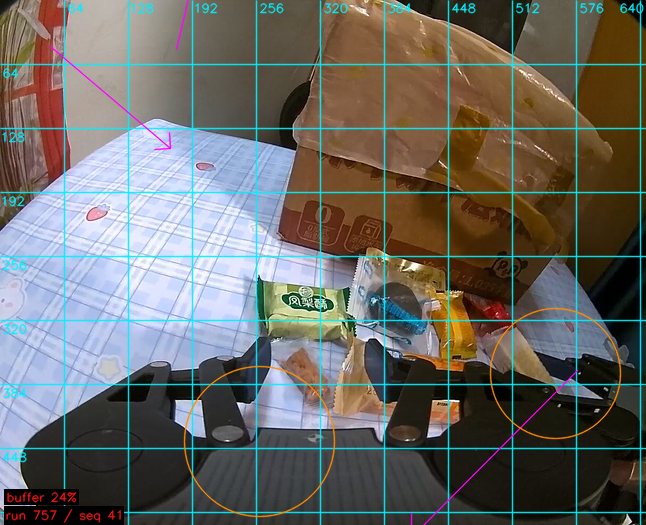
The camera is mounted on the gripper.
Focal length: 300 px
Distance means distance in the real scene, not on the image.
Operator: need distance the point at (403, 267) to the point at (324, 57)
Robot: 7.7 inches.
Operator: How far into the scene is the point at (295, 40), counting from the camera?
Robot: 44.5 inches.
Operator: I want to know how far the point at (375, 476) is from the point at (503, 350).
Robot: 9.5 inches.
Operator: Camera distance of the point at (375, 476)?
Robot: 1.8 inches.
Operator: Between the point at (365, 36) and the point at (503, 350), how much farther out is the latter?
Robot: 2.8 inches.
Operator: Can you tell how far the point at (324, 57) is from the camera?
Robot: 6.8 inches.
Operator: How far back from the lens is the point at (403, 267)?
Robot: 10.9 inches.
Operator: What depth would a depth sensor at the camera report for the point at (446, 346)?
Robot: 9.1 inches.
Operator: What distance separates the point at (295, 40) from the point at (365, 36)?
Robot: 54.2 inches.
